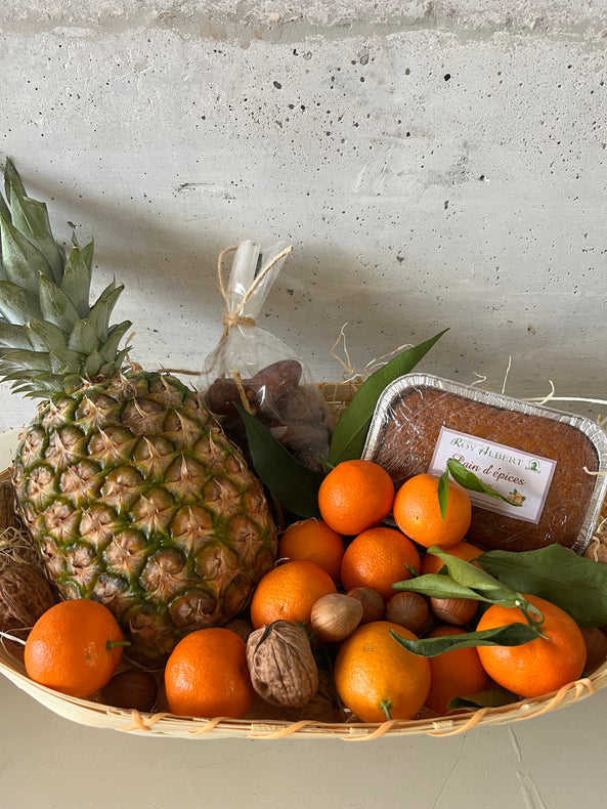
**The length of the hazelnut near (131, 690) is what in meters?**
0.029 m

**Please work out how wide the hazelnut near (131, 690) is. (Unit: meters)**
0.021 m

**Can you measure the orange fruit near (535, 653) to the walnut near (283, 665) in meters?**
0.121 m

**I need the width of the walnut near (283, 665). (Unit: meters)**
0.031 m

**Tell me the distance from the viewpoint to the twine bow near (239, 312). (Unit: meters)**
0.540 m

